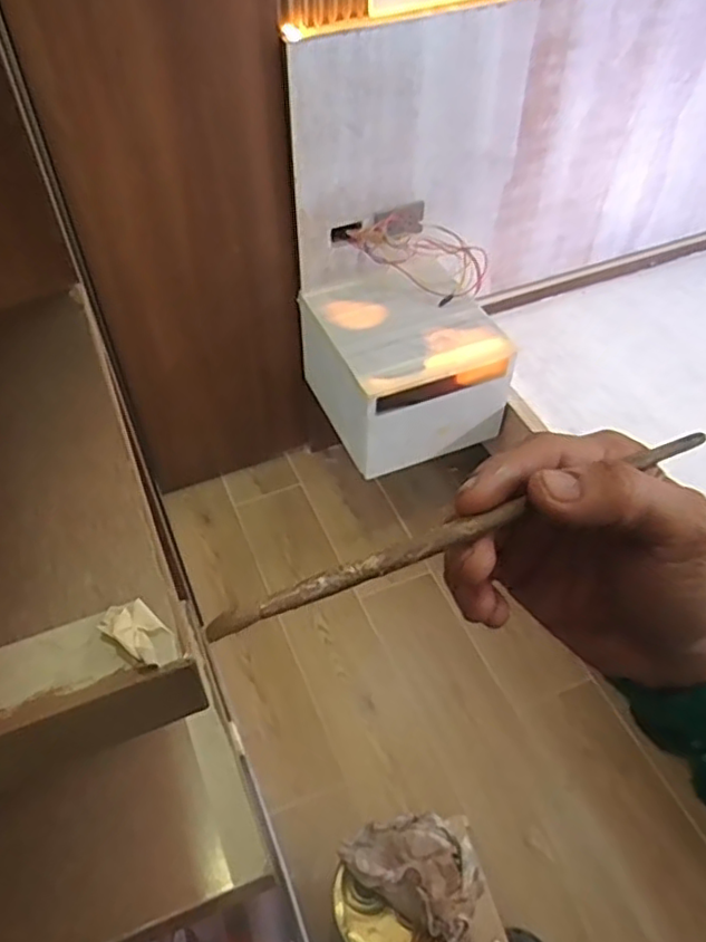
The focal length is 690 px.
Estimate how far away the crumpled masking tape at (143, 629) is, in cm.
20.3
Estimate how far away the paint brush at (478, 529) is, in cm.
23.5
